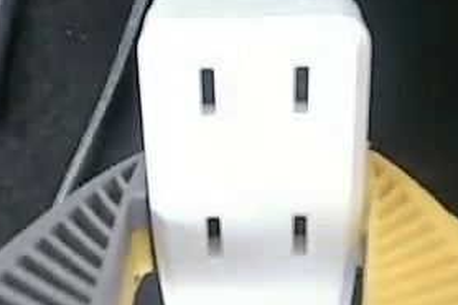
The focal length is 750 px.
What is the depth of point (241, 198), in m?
0.110
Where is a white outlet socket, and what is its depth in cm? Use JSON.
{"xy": [254, 155], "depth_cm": 10.8}
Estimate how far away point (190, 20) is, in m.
0.103
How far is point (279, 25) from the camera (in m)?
0.102
